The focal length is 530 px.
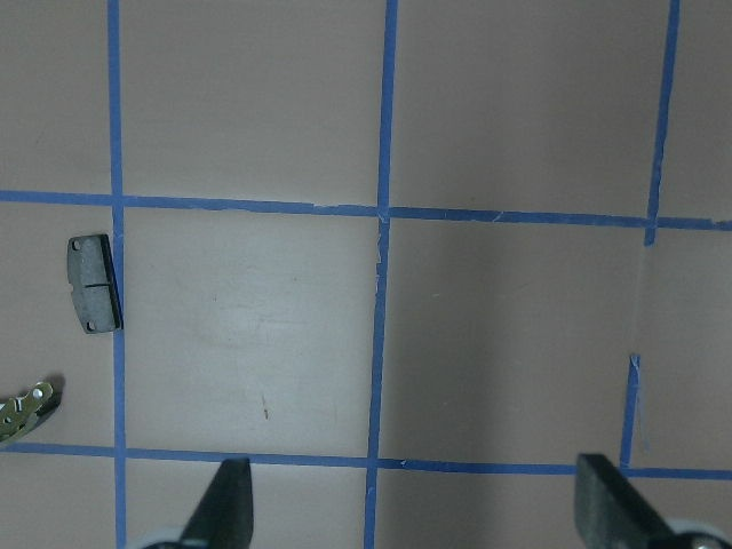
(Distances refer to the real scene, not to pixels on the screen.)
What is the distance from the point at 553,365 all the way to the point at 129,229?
0.409m

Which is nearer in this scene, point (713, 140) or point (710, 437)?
point (713, 140)

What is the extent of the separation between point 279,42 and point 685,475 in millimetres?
553

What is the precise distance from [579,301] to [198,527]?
442 mm

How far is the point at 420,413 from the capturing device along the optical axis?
1.644ft

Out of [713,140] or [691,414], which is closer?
[713,140]

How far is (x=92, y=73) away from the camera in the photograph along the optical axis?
461 mm

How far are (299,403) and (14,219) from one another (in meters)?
0.308

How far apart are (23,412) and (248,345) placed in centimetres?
20.8

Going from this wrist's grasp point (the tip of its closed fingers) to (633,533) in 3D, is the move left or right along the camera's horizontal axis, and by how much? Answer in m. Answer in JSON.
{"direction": "right", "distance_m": 0.044}

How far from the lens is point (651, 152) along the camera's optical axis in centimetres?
47.2

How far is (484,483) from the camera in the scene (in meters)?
0.510

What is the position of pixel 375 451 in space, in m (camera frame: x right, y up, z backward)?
(0.004, -0.170, -0.505)

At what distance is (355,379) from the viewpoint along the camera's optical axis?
0.496 m

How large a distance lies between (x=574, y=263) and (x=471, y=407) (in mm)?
165

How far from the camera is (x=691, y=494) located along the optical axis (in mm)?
513

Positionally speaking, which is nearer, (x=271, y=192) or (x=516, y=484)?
(x=271, y=192)

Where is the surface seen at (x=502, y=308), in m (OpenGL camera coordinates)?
(0.122, -0.032, -0.489)

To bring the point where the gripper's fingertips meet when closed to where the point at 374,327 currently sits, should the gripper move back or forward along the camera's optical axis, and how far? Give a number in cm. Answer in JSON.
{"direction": "forward", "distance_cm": 33.0}

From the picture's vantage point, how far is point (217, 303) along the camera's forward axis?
487mm

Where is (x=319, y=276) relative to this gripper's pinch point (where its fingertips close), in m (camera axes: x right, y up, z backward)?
(-0.059, 0.056, -0.324)

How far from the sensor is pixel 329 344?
492 millimetres

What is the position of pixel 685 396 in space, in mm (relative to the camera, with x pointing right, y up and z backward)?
(299, -117, -501)

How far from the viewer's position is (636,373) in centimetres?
49.8

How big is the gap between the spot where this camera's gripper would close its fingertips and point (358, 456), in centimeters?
36.6
